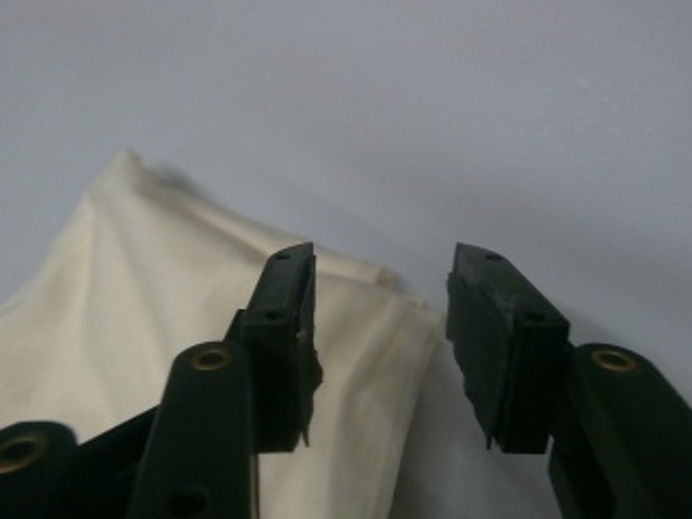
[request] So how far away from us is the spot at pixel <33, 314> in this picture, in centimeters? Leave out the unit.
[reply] 17.0
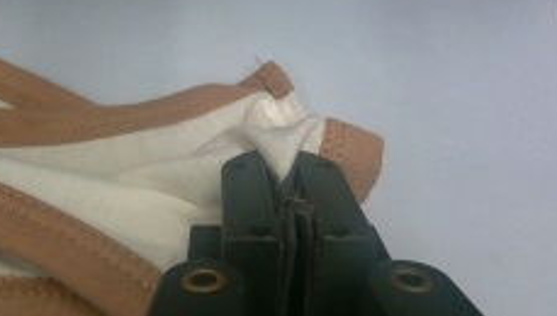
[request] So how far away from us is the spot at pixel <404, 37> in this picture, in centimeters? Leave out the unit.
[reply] 17.3
